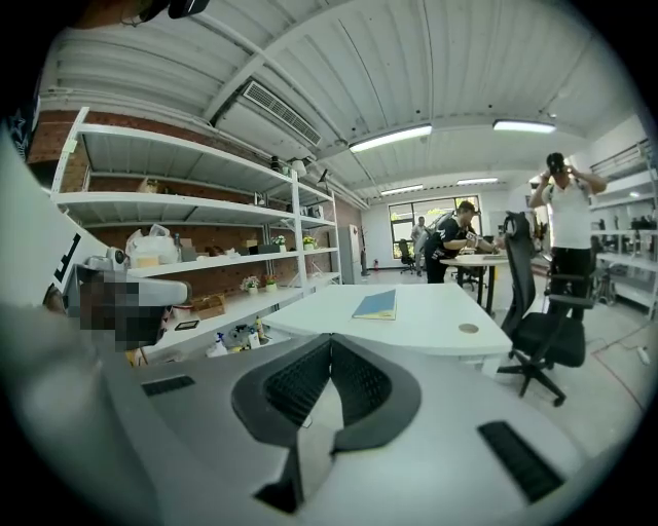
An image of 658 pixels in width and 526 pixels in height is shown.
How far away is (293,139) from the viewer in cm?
175.0

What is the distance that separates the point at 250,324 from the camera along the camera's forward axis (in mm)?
1661

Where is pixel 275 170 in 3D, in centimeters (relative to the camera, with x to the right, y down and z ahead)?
(-61.2, -96.8, 148.9)

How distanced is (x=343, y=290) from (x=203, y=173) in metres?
1.599

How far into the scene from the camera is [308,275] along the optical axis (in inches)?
96.91

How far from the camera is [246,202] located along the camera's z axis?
5.768 feet

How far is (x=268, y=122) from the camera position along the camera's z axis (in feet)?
4.505

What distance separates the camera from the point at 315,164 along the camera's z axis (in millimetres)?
2514

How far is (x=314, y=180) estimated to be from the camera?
9.703 ft

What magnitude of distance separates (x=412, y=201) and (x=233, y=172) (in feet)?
17.440

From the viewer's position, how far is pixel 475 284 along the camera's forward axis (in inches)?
100.28

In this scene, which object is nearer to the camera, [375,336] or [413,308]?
[375,336]

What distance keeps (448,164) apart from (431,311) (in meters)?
4.266

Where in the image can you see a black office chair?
(540, 329)

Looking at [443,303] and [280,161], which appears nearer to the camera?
[443,303]

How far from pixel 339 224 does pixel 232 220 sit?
10.394 feet

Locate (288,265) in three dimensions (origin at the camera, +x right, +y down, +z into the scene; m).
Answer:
(-0.684, 0.101, 2.403)

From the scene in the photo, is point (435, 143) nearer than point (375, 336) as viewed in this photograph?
No
